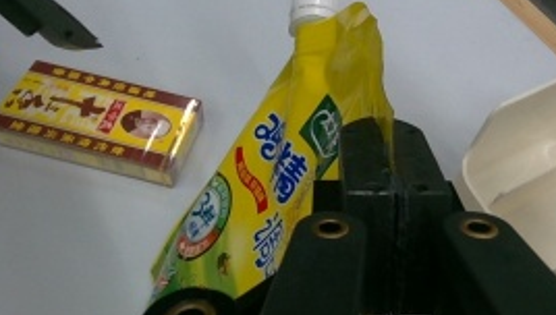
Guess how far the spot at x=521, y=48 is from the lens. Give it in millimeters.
397
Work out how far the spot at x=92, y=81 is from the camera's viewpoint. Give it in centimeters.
32.3
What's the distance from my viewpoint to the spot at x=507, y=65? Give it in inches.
15.2
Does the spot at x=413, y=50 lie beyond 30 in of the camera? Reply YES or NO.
NO
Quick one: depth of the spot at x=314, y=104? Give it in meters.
0.167
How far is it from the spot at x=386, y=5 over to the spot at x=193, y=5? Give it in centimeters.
18.1
